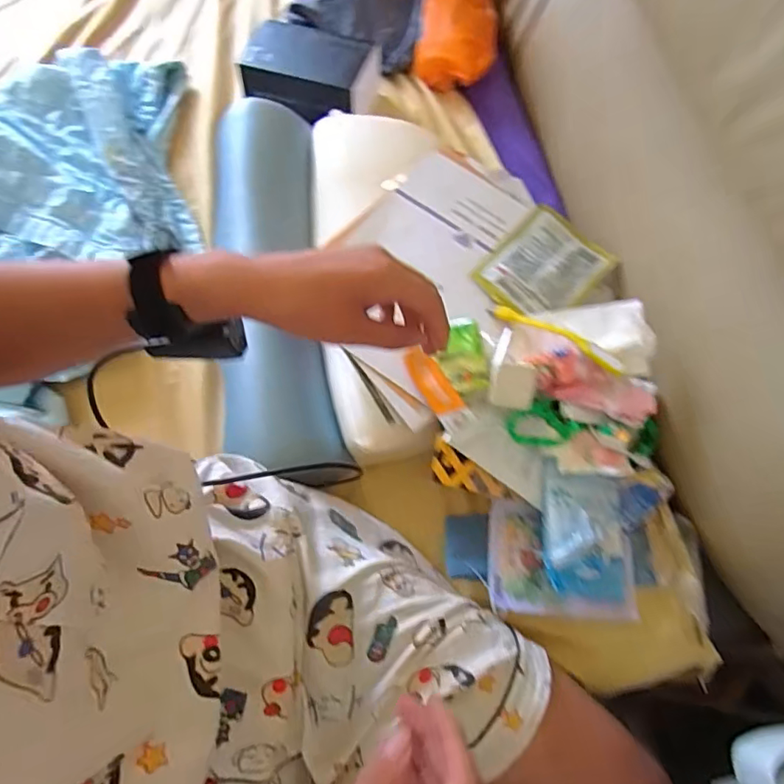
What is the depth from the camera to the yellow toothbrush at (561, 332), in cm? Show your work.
Edges: (494, 306), (621, 365)
Physical size parallel to the image plane ≈ 14.9 cm
Size in the image = √((621 - 494)² + (365 - 306)²) = 140 px
Focal length ≈ 550 px
Distance = focal length × physical size / size in the image = 550 × 14.9 / 140 = 58.5 cm
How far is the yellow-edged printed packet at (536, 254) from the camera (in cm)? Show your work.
Edges: (568, 224), (493, 301)
Physical size parallel to the image plane ≈ 12.6 cm
Size in the image = √((568 - 493)² + (301 - 224)²) = 107 px
Distance = focal length × physical size / size in the image = 550 × 12.6 / 107 = 64.8 cm
